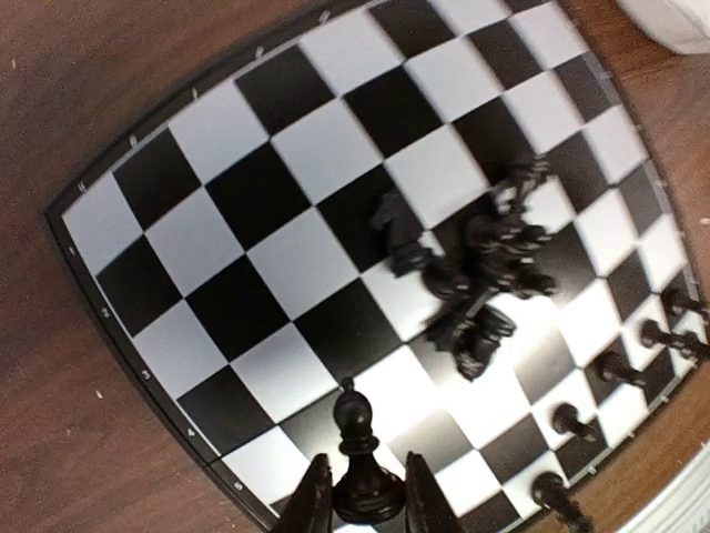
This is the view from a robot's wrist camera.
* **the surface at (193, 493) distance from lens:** 16.0 cm
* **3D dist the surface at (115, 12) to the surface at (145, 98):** 6.4 cm
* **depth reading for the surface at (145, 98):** 14.1 cm
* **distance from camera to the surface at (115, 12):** 13.3 cm
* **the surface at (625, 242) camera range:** 15.4 cm
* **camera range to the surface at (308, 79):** 13.3 cm
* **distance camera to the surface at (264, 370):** 14.2 cm
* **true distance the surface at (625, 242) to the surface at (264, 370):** 17.7 cm
